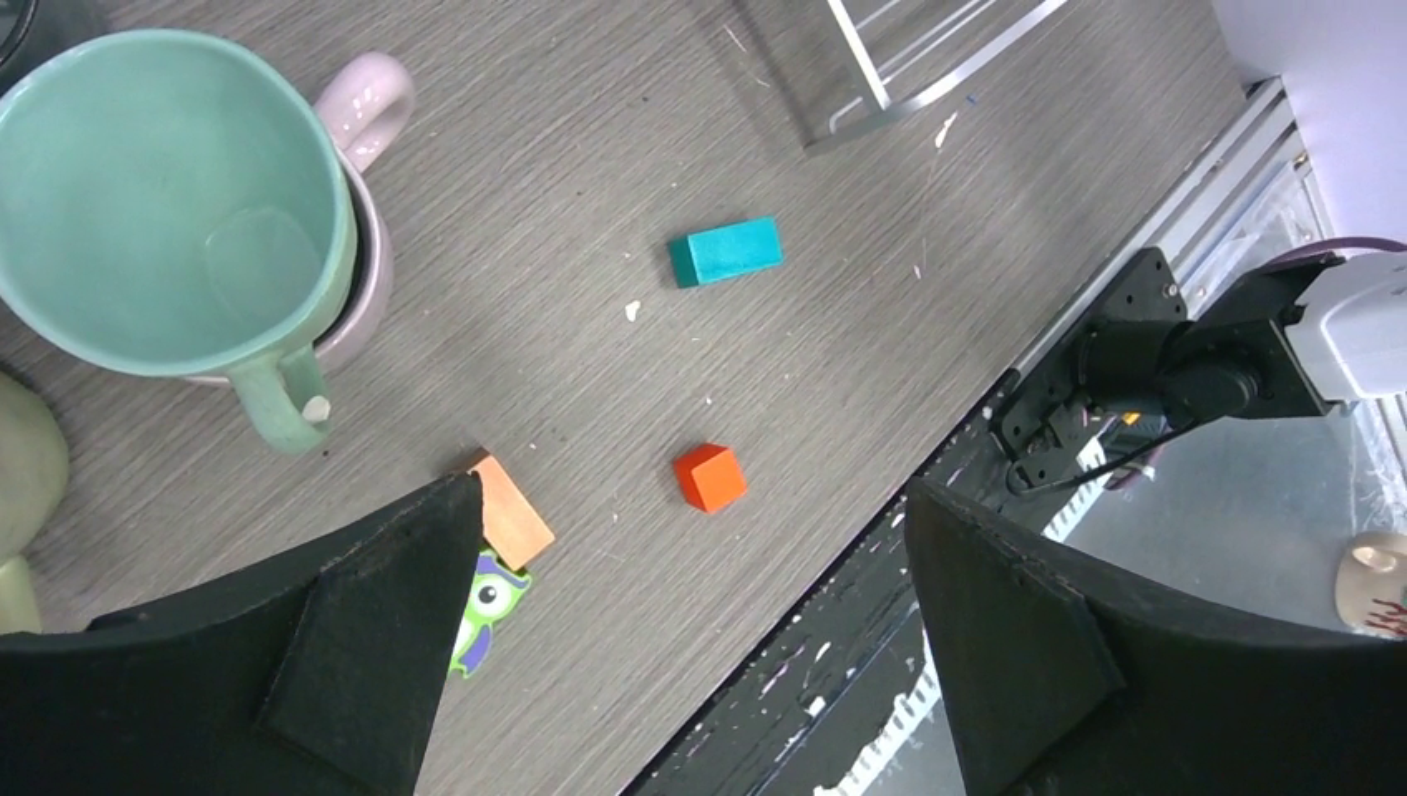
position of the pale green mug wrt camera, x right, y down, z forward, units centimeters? (-16.5, -5.6, 22.3)
